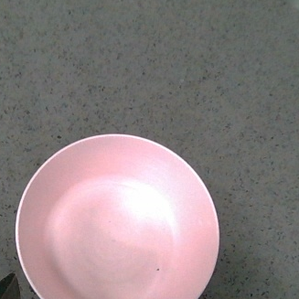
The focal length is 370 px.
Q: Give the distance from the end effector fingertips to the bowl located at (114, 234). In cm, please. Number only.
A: 15.8
